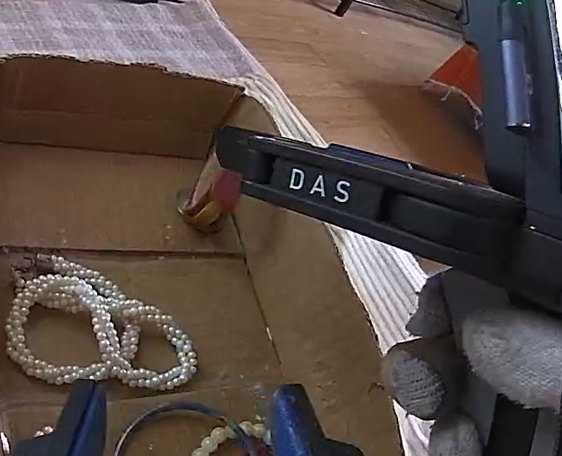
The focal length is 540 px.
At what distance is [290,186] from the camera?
0.519 feet

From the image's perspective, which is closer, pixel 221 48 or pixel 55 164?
pixel 55 164

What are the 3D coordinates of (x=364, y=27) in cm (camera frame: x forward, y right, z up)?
(178.3, 31.3, 70.2)

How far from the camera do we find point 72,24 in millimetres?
398

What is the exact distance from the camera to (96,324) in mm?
221

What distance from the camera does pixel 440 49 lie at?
2.099 m

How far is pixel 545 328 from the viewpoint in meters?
0.122

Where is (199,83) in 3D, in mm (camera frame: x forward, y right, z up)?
(311, -47, 87)

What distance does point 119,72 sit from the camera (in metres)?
0.283

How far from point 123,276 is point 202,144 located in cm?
11.6

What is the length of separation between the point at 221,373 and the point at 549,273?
0.186m

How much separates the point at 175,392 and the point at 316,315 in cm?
8.4

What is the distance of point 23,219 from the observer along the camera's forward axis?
254 mm

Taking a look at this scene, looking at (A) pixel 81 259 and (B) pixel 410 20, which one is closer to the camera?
(A) pixel 81 259

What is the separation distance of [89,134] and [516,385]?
0.268m

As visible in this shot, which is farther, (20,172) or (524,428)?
(20,172)

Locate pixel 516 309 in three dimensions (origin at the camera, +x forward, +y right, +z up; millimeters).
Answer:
(131, 63, -20)

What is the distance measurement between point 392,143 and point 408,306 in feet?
3.163

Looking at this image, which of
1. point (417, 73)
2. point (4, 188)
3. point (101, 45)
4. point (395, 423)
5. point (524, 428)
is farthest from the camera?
point (417, 73)

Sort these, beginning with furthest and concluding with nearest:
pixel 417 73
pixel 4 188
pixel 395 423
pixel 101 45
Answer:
pixel 417 73
pixel 101 45
pixel 4 188
pixel 395 423

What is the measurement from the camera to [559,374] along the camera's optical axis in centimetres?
11.3

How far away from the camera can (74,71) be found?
10.61 inches

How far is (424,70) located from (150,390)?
1778 millimetres
